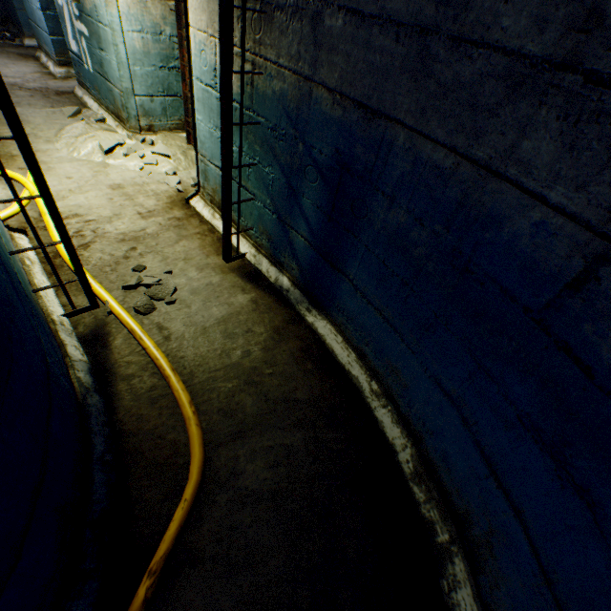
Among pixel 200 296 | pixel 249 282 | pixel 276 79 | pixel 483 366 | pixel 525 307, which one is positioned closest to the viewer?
pixel 525 307

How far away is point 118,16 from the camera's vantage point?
3465 mm

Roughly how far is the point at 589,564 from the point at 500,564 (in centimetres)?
44

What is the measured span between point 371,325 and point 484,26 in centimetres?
151

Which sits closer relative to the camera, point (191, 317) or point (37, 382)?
point (37, 382)

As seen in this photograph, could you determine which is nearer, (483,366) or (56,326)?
(483,366)

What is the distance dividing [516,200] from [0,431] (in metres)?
1.86

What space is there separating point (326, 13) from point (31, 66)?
776 cm

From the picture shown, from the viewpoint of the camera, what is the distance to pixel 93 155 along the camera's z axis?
3912 millimetres

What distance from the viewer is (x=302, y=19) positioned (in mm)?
1703

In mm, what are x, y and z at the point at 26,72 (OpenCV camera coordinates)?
(-5245, -4384, 5738)

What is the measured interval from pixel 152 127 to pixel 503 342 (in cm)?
509

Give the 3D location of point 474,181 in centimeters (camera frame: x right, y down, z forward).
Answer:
(70, -51, 127)

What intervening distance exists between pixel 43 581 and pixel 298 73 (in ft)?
8.72

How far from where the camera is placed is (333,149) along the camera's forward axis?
1863 millimetres

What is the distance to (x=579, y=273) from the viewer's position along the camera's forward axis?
100cm

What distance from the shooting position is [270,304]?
2.70 metres

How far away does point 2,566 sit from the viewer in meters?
0.87

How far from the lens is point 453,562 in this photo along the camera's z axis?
60.6 inches

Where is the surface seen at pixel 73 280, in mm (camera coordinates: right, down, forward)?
(-1585, -173, 2092)

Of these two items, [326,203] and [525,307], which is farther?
[326,203]

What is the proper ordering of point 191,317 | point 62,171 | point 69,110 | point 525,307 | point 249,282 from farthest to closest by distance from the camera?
1. point 69,110
2. point 62,171
3. point 249,282
4. point 191,317
5. point 525,307

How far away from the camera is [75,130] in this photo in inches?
164
